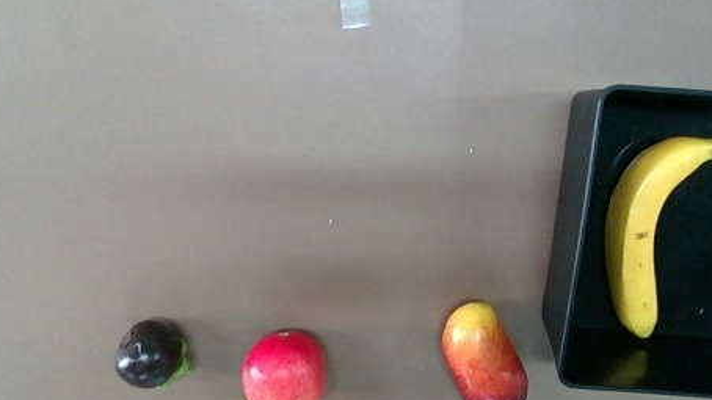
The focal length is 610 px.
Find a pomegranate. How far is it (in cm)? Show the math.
Pixel: (284, 363)
Opposite edges: (242, 376), (325, 376)
Size in the image = 325 - 242 = 83 px
Real size ≈ 7.5 cm
Distance from the camera = focal length × real size / size in the image = 610 × 7.5 / 83 = 55.1 cm
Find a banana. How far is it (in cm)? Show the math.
Pixel: (664, 163)
Opposite edges: (613, 303), (691, 137)
Size in the image = √((691 - 613)² + (303 - 137)²) = 183 px
Real size ≈ 15.9 cm
Distance from the camera = focal length × real size / size in the image = 610 × 15.9 / 183 = 53.0 cm
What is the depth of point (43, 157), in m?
0.567
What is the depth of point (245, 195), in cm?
56.4
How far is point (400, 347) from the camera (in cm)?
59.0
